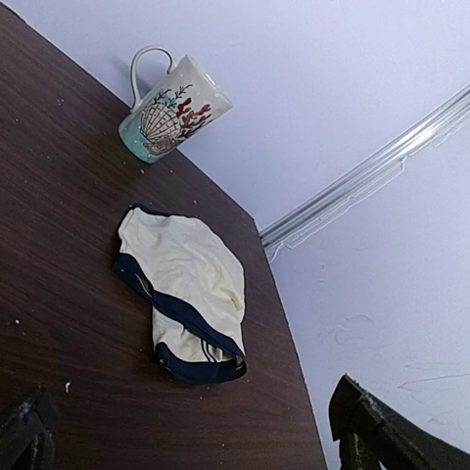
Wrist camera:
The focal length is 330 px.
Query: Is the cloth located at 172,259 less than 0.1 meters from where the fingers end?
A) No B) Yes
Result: A
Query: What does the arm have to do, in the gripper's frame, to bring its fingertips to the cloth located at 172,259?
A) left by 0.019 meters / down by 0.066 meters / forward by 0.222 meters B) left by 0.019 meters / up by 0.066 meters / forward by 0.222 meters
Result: A
